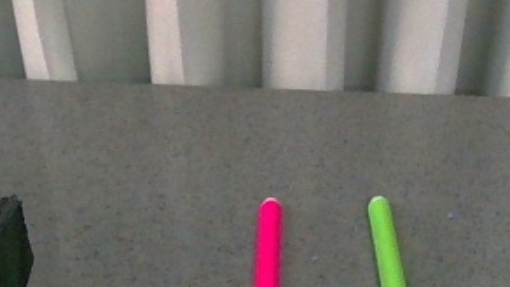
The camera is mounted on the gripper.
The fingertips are 26.7cm off the table.
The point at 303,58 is 3.4cm above the table.
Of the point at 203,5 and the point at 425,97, the point at 203,5 is higher.
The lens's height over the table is 33.4cm.
